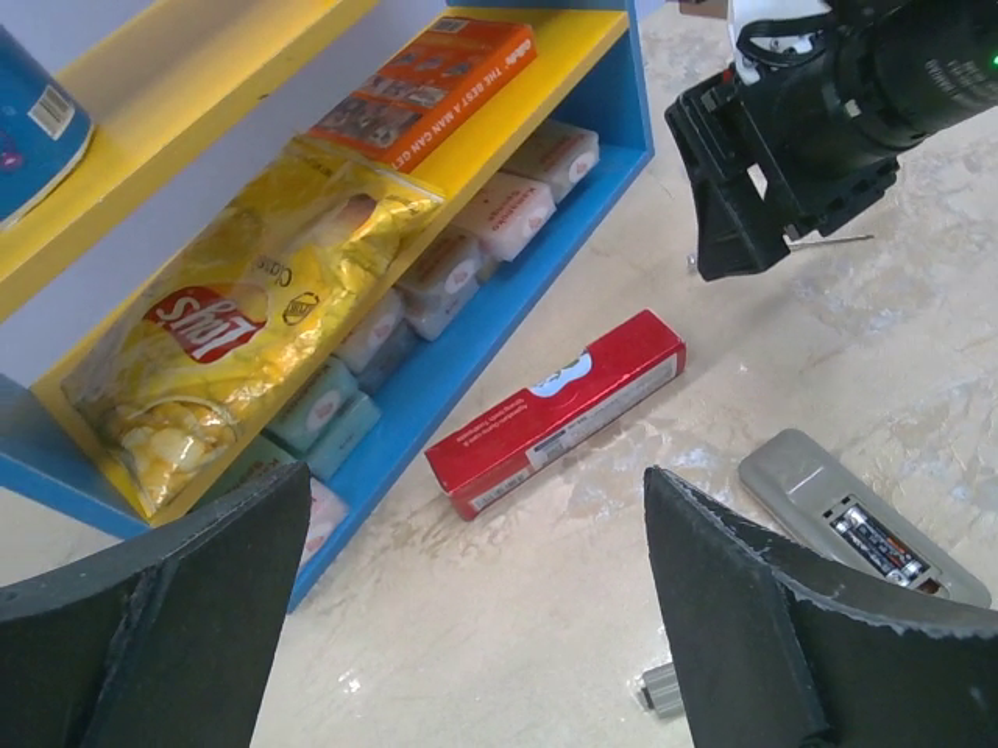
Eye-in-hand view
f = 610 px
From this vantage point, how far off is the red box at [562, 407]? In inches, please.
15.6 in
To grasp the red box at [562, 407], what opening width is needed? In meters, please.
0.050 m
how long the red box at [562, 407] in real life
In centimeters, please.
18.3 cm
